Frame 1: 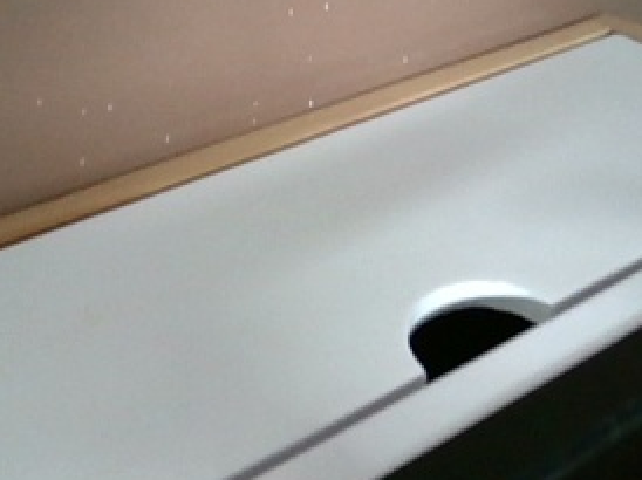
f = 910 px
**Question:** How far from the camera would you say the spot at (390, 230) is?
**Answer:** 263 mm

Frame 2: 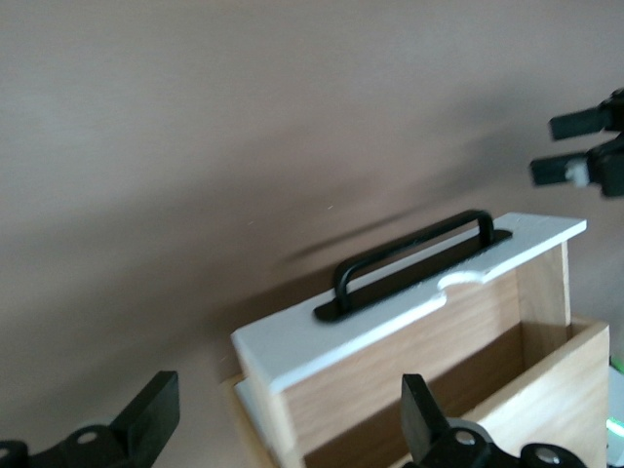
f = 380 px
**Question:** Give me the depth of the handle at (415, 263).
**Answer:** 326 mm

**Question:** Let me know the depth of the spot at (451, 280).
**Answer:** 302 mm

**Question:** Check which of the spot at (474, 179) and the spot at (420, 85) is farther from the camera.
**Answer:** the spot at (474, 179)

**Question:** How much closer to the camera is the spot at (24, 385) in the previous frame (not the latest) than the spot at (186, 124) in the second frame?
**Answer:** 140 mm

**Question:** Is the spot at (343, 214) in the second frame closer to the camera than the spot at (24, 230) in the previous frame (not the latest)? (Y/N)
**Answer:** N

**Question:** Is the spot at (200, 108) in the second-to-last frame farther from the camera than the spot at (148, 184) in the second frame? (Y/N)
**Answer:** N

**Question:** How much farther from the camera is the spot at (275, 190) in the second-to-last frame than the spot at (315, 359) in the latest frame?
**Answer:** 37 mm

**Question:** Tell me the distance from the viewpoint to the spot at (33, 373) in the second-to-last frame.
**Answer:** 215 mm

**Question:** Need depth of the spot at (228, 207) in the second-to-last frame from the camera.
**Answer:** 269 mm

